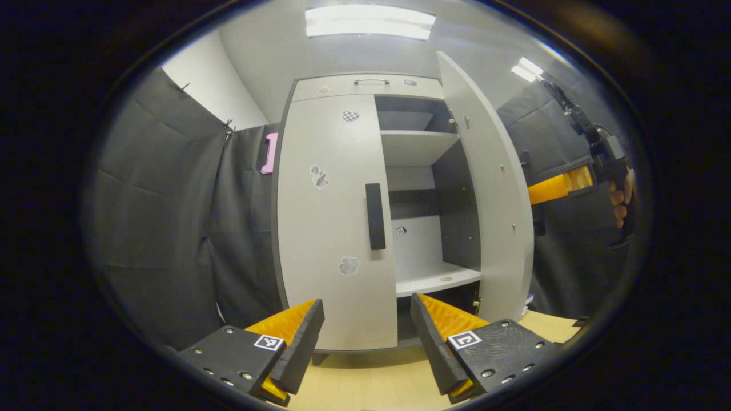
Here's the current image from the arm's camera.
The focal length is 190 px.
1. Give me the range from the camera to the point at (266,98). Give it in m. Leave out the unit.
1.306
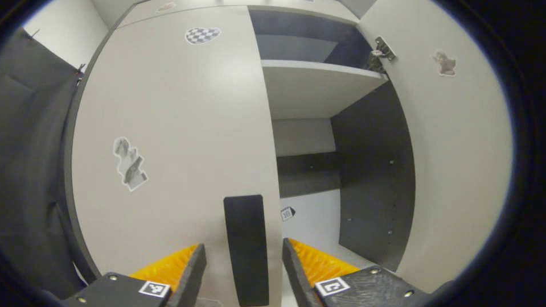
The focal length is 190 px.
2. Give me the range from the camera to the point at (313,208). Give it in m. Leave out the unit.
0.487
